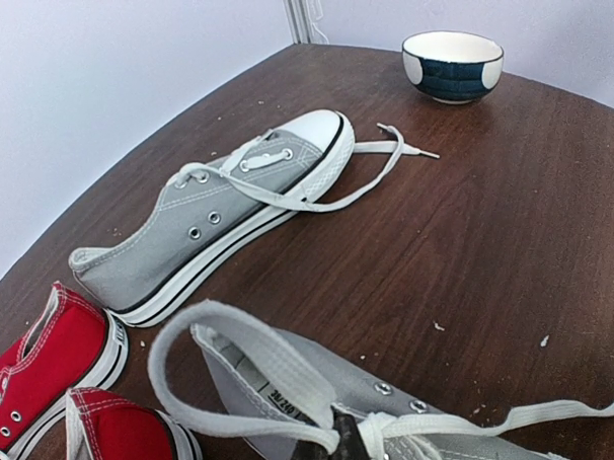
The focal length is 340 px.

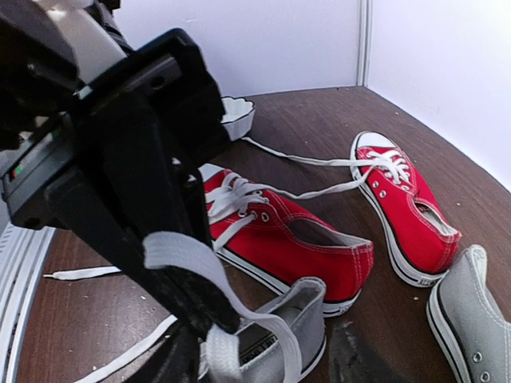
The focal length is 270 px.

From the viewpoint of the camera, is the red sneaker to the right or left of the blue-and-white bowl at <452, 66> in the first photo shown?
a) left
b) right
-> a) left
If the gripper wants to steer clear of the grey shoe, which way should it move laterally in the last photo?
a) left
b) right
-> a) left
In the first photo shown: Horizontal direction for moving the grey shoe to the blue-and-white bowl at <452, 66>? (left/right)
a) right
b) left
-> a) right
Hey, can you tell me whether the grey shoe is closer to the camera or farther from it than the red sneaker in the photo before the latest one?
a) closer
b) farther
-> b) farther
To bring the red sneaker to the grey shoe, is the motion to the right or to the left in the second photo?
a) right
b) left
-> a) right
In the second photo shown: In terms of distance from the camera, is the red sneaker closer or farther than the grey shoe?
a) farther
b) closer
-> a) farther
